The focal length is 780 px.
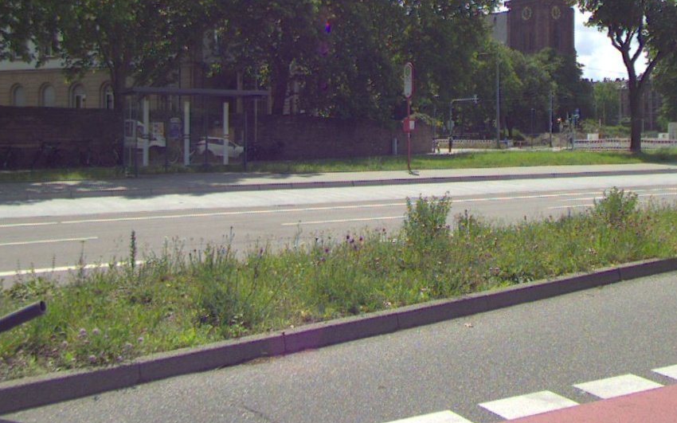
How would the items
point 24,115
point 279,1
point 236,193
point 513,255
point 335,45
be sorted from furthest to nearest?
point 335,45
point 279,1
point 24,115
point 236,193
point 513,255

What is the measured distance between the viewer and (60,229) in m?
12.1

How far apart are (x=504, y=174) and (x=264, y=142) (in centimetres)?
1748

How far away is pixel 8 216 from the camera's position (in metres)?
14.6

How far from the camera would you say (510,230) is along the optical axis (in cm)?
867

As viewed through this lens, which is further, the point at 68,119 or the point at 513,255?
the point at 68,119

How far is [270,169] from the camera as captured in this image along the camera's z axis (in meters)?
24.4

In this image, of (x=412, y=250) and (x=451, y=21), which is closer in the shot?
(x=412, y=250)

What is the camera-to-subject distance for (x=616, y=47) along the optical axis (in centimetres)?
3983

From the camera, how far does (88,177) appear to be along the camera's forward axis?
21.0m

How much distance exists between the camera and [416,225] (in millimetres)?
8606

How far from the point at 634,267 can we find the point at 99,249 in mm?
5990

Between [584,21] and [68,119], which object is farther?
[584,21]

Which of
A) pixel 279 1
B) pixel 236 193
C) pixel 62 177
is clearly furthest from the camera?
pixel 279 1

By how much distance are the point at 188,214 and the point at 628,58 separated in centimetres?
3250

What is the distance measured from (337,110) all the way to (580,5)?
14.5m

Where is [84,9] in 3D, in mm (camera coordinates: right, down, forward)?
(-8408, -6405, 25192)

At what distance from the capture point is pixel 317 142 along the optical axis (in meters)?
45.1

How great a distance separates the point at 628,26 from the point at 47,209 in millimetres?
34729

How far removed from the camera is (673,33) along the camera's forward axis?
39.6m

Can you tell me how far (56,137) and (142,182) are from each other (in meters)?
11.7

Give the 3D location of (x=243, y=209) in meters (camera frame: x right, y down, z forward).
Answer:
(-1.85, -0.06, 15.28)

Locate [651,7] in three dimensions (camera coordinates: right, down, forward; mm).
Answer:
(15686, -9801, 38641)
